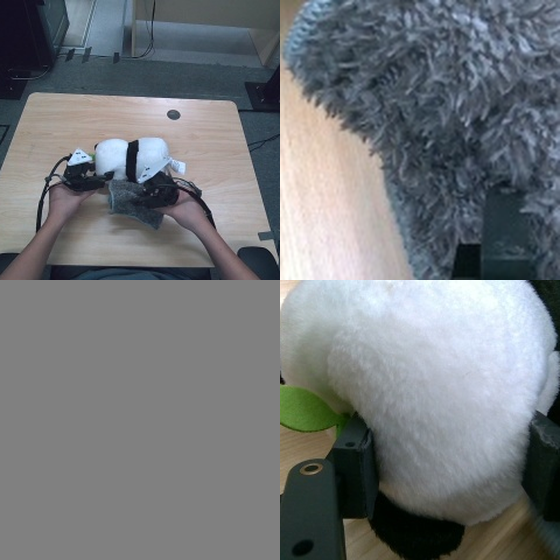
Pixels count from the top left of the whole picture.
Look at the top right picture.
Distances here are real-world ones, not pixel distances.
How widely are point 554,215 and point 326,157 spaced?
148mm

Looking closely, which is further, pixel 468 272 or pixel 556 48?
pixel 556 48

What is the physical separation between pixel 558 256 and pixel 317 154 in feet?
0.509

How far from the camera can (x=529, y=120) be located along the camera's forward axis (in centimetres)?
9.6

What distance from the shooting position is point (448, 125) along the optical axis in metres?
0.103

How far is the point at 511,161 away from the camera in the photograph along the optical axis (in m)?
0.094

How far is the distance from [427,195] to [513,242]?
3.4 cm

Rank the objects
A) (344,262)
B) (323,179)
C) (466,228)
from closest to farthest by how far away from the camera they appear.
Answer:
(466,228)
(344,262)
(323,179)

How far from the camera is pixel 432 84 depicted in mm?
105

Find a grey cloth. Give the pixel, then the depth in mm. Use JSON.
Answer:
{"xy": [549, 88], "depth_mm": 99}

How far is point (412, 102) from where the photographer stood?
10.7cm

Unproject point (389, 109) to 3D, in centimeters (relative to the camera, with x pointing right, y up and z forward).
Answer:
(-0.6, 0.6, 10.9)

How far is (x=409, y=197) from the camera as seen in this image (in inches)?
4.39

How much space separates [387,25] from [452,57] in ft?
0.052

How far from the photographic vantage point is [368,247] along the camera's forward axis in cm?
19.2

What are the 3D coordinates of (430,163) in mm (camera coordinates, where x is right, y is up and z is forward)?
(3, -5, 109)

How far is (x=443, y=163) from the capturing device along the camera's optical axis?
0.352ft

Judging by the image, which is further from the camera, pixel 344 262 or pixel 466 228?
pixel 344 262
